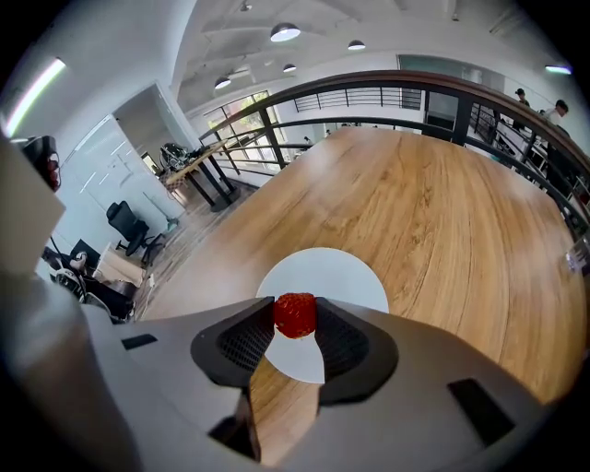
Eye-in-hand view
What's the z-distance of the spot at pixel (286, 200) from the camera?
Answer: 0.311 metres
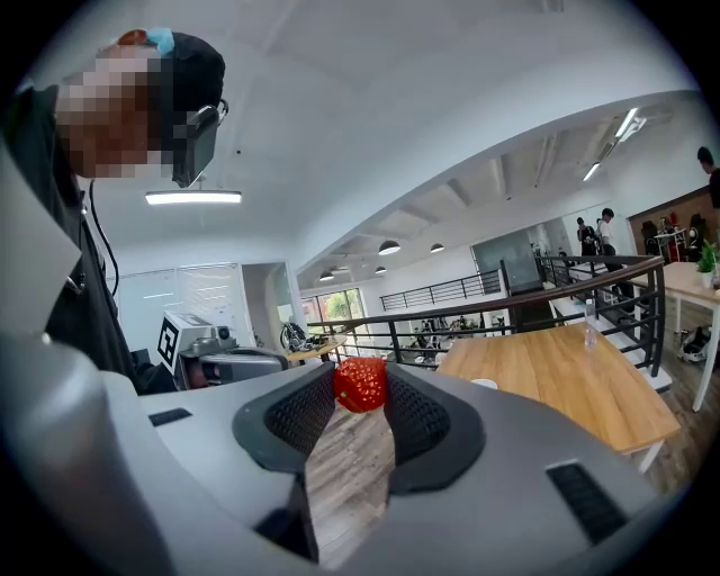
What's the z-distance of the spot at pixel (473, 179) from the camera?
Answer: 3.335 metres
